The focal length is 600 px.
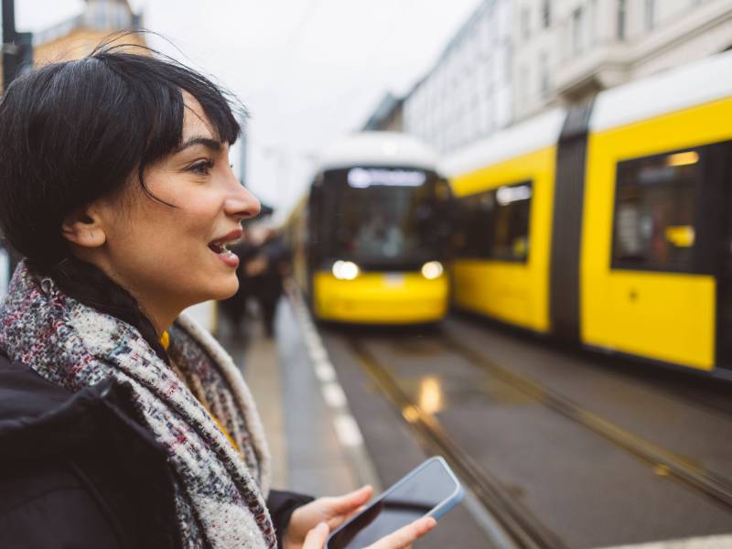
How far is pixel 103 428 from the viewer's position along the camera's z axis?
2.50 feet

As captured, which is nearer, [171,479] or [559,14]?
[171,479]

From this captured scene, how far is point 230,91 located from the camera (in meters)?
1.23

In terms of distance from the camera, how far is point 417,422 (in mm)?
5180

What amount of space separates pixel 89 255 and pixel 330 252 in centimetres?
840

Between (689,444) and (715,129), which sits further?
(715,129)

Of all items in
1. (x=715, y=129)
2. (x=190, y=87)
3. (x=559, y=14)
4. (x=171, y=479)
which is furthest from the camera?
(x=715, y=129)

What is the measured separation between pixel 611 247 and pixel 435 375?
7.95 feet

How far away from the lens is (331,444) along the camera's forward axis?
4.64 m

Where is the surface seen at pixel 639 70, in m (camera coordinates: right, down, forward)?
(2.51, -1.87, 5.47)

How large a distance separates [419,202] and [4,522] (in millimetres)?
8928

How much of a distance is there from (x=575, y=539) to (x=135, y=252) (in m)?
2.94

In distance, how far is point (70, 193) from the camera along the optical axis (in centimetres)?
94

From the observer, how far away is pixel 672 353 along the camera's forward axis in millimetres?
5730

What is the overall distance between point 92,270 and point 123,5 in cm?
203

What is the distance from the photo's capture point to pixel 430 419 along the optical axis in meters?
5.24

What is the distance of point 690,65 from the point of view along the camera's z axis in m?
5.23

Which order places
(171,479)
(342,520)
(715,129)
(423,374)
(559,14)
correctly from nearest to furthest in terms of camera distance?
1. (171,479)
2. (342,520)
3. (559,14)
4. (715,129)
5. (423,374)

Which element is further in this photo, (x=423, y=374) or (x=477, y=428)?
(x=423, y=374)

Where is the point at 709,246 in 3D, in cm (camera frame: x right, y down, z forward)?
(307, -25, 533)

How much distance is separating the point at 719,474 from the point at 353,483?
2377mm

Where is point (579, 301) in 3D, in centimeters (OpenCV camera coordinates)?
(254, 32, 707)

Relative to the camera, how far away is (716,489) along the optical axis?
3598 mm
